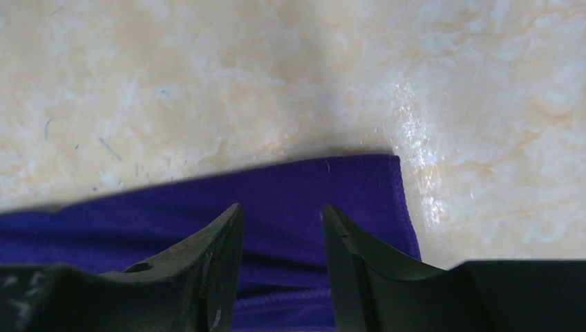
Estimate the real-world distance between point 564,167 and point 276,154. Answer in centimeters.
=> About 17.8 centimeters apart.
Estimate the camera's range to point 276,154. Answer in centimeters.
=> Around 20.6 centimeters.
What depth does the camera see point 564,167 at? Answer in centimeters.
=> The camera is 17.8 centimeters from point 564,167.
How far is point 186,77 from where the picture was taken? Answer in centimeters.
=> Roughly 20.2 centimeters from the viewpoint.
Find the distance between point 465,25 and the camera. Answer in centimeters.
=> Maybe 16.8 centimeters.
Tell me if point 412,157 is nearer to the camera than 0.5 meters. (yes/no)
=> Yes.
